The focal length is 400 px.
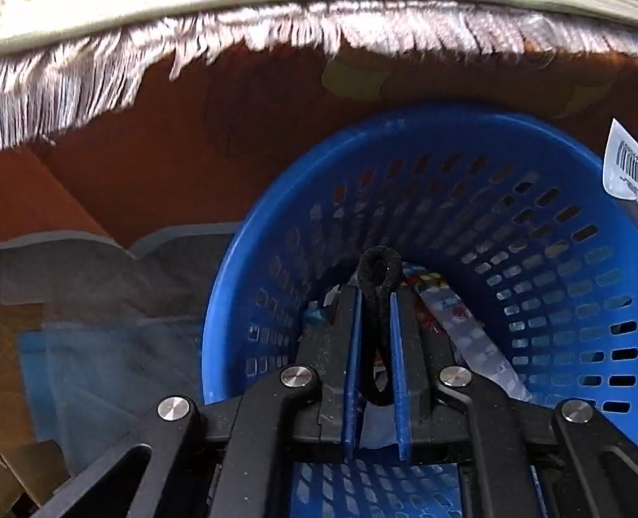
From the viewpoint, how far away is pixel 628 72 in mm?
148

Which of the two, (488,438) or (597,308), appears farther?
(597,308)

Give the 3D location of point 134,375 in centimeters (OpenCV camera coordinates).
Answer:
(-20.3, 13.3, 39.0)

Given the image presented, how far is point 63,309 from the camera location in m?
0.400

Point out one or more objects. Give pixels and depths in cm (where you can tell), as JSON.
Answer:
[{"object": "blue plastic basket", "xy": [578, 281], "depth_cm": 23.7}, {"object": "bed", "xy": [308, 95], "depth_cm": 15.1}, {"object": "black hair tie", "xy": [378, 267]}, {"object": "cardboard box", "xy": [12, 494]}]

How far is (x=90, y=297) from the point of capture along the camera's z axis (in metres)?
0.405

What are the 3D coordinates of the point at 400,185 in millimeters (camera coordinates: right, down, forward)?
(51, -46, 241)

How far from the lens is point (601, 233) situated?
0.650 feet

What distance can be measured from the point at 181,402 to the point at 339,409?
1.27 inches

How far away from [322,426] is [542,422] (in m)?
0.044

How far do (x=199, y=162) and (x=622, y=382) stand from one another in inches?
11.20

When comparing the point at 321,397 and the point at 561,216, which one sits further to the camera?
the point at 561,216

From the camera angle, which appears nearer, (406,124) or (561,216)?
(406,124)

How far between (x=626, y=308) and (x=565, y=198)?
0.084 m

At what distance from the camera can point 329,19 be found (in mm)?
124

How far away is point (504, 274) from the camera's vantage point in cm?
32.1

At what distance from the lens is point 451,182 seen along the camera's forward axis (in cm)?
24.2

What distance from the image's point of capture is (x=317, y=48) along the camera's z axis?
119mm
